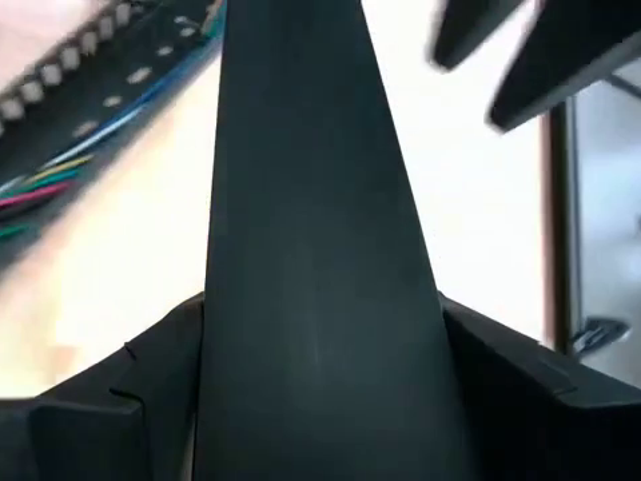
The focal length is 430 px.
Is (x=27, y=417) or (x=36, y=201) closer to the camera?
(x=27, y=417)

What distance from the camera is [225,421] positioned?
7.1cm

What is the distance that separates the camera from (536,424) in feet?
0.211

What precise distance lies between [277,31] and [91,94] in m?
0.173

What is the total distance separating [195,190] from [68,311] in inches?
4.02

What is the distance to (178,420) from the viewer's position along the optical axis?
0.070m

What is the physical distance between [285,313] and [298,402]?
16 mm

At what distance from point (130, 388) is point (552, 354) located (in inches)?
2.63

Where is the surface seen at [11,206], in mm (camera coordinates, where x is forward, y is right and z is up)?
(222, -166, 18)

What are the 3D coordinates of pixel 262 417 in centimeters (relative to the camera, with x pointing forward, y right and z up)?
(7.2, -1.0, -2.9)

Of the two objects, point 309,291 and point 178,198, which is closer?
point 309,291

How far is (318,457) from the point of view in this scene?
69 millimetres

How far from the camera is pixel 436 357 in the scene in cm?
8.2

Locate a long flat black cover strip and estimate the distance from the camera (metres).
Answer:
(318, 241), 0.091 metres

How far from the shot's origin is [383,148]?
4.24 inches

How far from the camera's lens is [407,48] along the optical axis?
382 millimetres

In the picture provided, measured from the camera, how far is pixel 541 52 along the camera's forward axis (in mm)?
161
